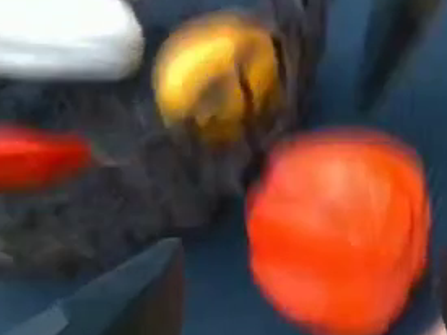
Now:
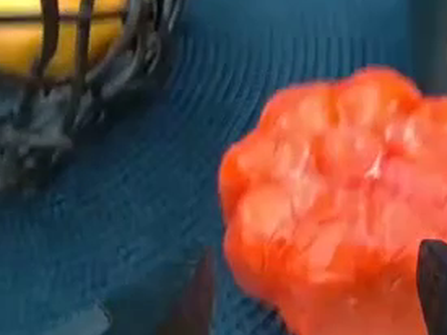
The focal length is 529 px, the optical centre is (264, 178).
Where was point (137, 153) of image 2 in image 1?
hidden
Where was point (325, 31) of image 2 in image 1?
[426, 96]
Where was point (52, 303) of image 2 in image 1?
[217, 310]
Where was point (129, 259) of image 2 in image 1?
hidden
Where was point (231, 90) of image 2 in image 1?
hidden
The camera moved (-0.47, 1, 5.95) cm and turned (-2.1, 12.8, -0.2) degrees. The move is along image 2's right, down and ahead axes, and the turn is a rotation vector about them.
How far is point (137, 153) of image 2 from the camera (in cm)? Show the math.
Match in image 1: hidden, so can't triangulate
Depth ≈ 20.5 cm
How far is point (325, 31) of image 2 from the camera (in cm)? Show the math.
Match in image 1: (426, 96)
Lens distortion: small
Corrected for the turn = (426, 96) rotated by (2.1, -12.8, 0.2) degrees = (304, 80)
Parallax in y = 80 - 31 = 49 px
Pixels from centre = 80 - 178 = -98 px
Depth = (focal length × move down - pixels from centre × move ahead) / parallax = (529 × 1 - (-98) × 5.95) / 49 = (529 - (-583.1)) / 49 = 1112.1 / 49 = 22.7 cm
